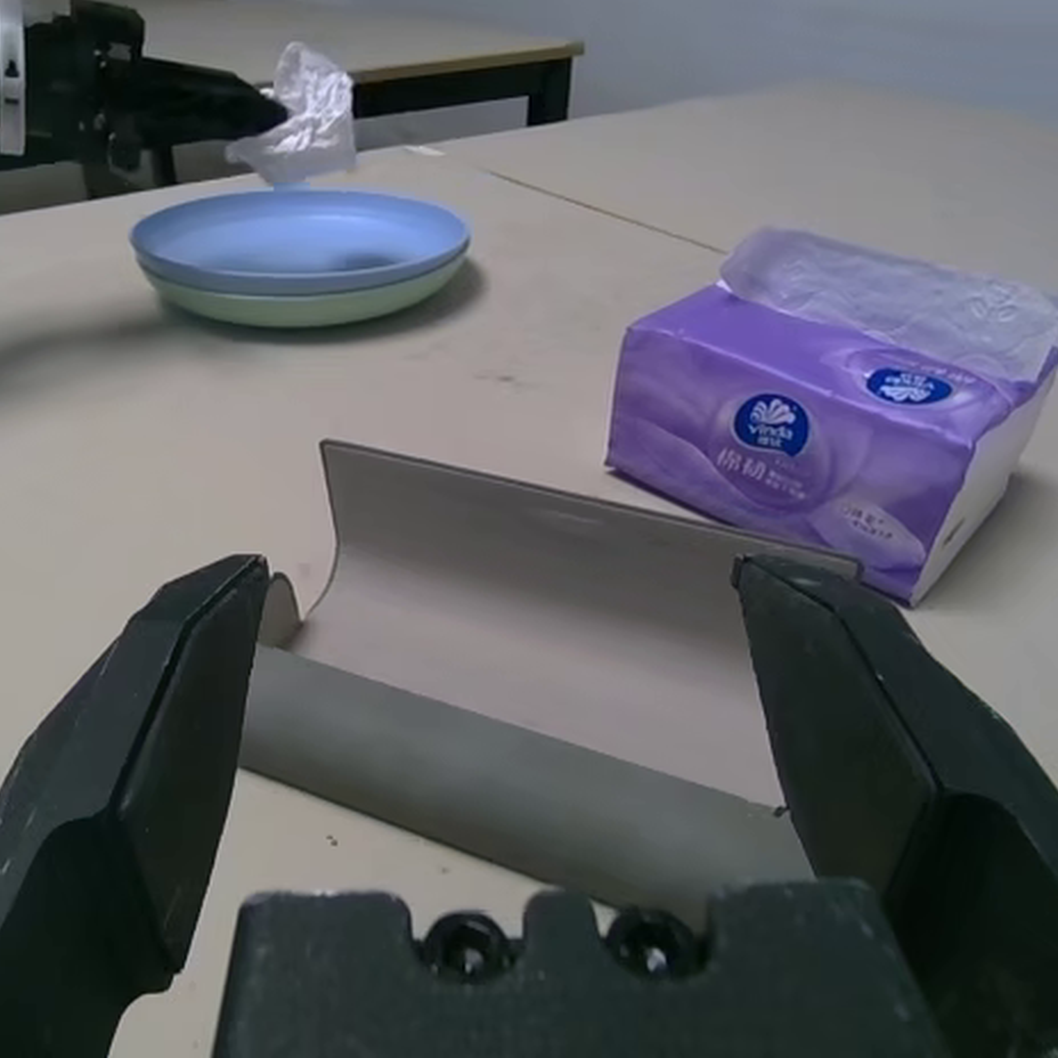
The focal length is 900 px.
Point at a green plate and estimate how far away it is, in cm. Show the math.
Pixel: (295, 306)
Edge pixels: (173, 303), (437, 289)
Size in pixels = √((437 − 173)² + (303 − 289)²) = 264 px
Actual size ≈ 14.2 cm
Distance = focal length × actual size ÷ size in pixels = 900 × 14.2 ÷ 264 = 48.4 cm
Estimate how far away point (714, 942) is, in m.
0.061
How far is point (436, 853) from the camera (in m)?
0.213
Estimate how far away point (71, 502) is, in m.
0.341
